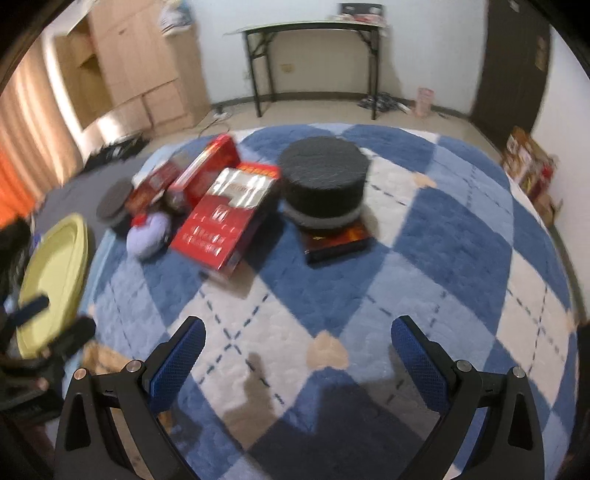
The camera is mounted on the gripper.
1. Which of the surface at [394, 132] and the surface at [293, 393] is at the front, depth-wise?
the surface at [293, 393]
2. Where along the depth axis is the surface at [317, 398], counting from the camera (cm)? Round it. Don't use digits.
fourteen centimetres
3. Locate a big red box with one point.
[229, 214]
